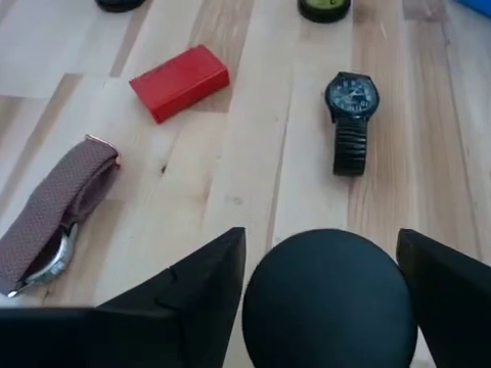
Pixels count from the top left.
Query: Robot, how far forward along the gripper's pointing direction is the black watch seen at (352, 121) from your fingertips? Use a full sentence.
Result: Only counting the approach direction, the black watch seen at (352, 121) is forward of the fingertip plane by 11.8 centimeters.
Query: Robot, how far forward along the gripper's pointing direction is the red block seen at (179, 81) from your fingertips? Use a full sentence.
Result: Only counting the approach direction, the red block seen at (179, 81) is forward of the fingertip plane by 14.6 centimeters.
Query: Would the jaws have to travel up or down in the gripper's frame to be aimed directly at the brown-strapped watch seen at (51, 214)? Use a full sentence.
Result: To aim directly at the brown-strapped watch seen at (51, 214), the end effector must shift, in its own frame, down.
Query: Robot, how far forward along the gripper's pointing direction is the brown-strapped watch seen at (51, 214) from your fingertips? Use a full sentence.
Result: Only counting the approach direction, the brown-strapped watch seen at (51, 214) is forward of the fingertip plane by 6.7 centimeters.
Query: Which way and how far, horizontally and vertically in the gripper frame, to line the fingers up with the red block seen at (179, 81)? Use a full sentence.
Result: The alignment correction needed for the red block seen at (179, 81) in the gripper's frame is 8.9 centimeters to the left and 4.3 centimeters up.
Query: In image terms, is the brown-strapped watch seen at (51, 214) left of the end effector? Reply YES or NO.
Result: YES
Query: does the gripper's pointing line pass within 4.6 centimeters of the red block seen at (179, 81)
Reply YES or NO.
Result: NO
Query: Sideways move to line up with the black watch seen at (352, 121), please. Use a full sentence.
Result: To be in line with the black watch seen at (352, 121), the fingertips should slide 2.8 centimeters to the right.
